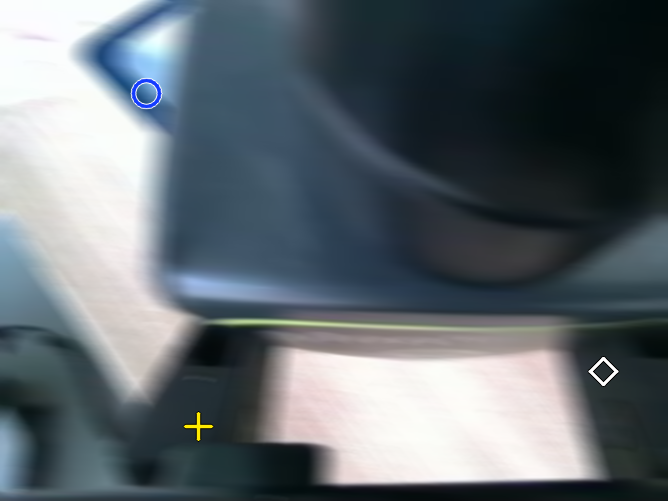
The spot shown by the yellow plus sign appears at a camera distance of 74 millimeters.
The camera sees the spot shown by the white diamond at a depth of 84 millimeters.
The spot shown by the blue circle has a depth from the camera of 216 millimeters.
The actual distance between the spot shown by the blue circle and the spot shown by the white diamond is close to 215 millimeters.
